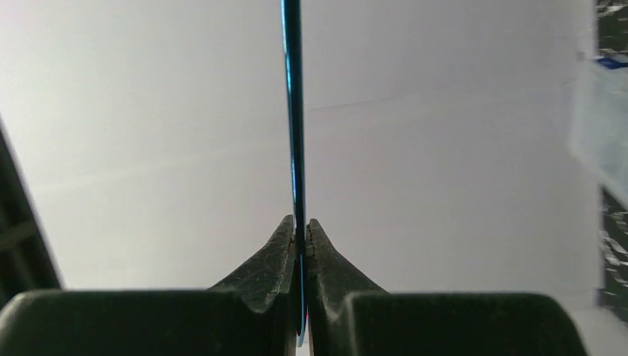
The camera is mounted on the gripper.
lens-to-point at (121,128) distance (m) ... 0.584
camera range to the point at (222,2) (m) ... 0.526
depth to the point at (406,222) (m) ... 0.607
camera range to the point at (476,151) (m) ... 0.569
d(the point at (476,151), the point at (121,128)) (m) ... 0.548
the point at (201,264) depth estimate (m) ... 0.639
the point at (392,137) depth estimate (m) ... 0.573
